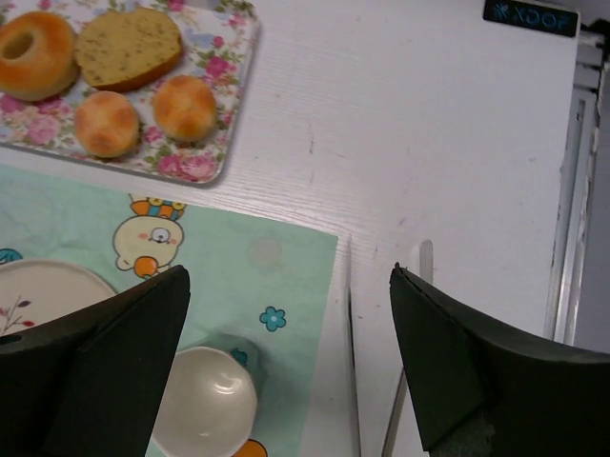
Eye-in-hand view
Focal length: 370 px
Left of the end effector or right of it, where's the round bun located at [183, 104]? Left.
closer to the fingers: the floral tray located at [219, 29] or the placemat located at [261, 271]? The placemat.
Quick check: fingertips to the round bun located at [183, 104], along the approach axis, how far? About 25.0 cm.
